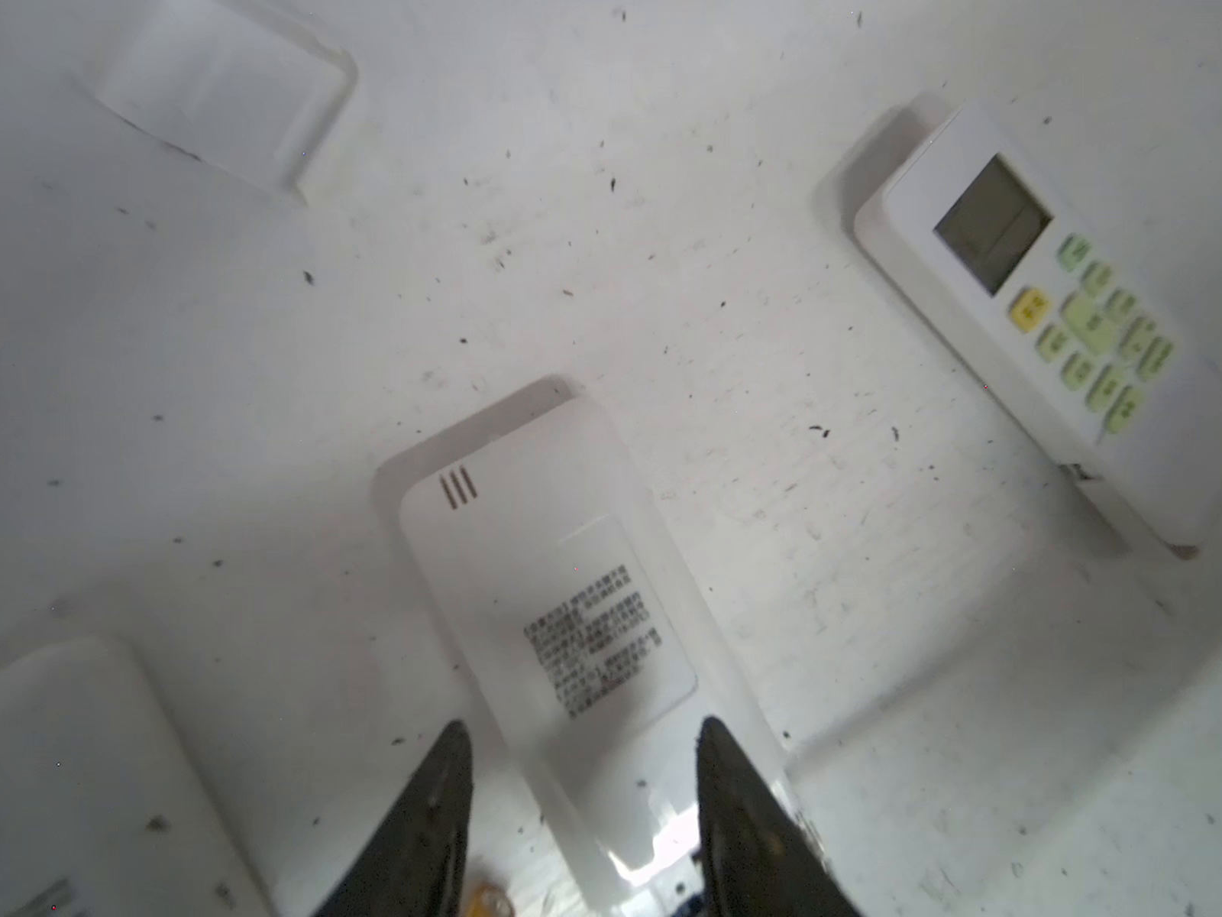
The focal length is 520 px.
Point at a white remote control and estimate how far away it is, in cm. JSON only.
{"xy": [1070, 338], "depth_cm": 14.7}
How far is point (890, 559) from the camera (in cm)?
14.5
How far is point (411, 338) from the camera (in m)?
0.129
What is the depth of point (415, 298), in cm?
13.1
